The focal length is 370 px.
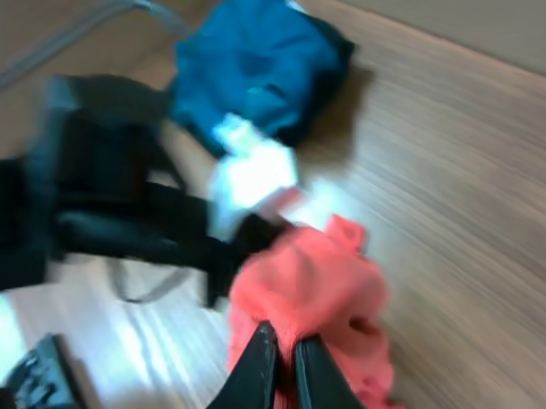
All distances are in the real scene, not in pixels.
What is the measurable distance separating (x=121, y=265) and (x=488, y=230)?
1.720 feet

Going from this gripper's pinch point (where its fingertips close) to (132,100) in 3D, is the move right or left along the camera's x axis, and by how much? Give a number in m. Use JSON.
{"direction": "left", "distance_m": 0.086}

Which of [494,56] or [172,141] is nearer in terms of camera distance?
[494,56]

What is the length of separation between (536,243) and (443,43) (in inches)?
12.84

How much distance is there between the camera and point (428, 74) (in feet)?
1.726

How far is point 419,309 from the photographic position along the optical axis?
40.1 cm

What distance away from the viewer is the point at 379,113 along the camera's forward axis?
53.0 centimetres

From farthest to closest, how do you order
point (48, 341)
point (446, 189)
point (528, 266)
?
1. point (48, 341)
2. point (446, 189)
3. point (528, 266)

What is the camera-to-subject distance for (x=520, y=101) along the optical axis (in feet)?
1.491

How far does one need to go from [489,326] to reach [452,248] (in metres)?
0.091

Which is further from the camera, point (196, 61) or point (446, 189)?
point (196, 61)

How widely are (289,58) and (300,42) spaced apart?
1.29 inches

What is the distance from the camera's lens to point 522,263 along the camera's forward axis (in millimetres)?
380

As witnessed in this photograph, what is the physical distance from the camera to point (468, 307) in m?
0.383

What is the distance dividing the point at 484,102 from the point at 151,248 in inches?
17.86

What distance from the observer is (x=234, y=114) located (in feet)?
1.643

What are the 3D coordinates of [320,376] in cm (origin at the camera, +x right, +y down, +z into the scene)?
(0.8, 3.0, 6.4)

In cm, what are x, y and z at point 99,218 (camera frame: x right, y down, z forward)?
(-11.1, 0.9, 24.2)

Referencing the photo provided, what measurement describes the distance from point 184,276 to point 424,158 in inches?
14.60

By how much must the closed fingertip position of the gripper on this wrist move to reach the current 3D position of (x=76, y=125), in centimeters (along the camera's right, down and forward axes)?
(-11.0, -7.7, 10.8)

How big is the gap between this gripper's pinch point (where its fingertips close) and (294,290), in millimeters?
17

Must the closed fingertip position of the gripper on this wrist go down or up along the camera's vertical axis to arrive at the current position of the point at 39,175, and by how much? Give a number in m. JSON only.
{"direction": "up", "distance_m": 0.051}

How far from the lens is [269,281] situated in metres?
0.115

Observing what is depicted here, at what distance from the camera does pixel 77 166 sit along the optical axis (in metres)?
0.214

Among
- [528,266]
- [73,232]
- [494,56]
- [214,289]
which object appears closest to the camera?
[73,232]

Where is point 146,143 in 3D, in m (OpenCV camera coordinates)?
(-0.074, -0.036, 0.221)
